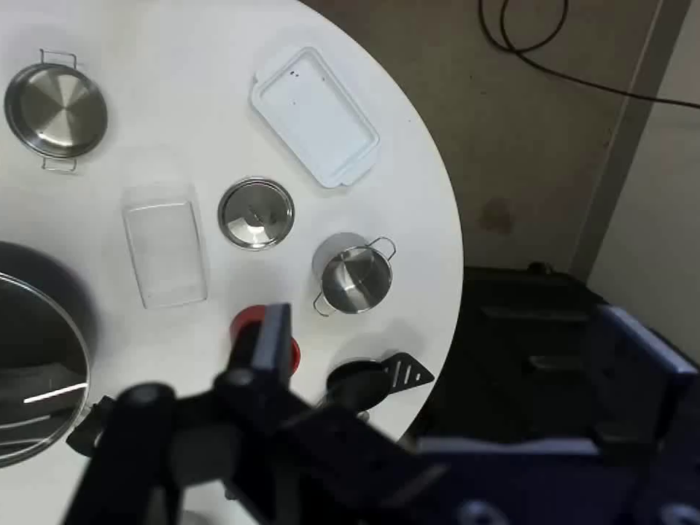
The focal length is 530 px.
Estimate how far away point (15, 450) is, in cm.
60.9
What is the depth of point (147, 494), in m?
0.082
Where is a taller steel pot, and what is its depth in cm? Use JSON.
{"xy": [356, 280], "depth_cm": 66.7}
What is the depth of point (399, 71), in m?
1.482
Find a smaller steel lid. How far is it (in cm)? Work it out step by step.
Location: (256, 214)
Opposite edges: (218, 211), (294, 217)
Apparent size = √((294 - 218)² + (217 - 211)²) = 76 px
True size ≈ 9.6 cm
Depth = focal length · true size / apparent size = 530 · 9.6 / 76 = 66.9 cm
